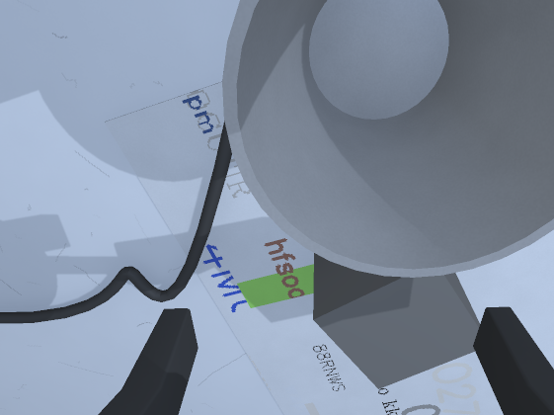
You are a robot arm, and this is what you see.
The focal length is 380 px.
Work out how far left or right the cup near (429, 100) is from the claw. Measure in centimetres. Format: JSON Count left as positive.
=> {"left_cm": -4.3}
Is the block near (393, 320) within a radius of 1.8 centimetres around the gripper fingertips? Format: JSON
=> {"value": false}
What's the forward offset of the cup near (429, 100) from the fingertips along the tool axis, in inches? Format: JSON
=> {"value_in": 2.9}
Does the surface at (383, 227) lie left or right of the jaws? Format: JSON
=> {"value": "right"}
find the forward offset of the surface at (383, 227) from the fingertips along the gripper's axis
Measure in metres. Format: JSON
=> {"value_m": 0.007}
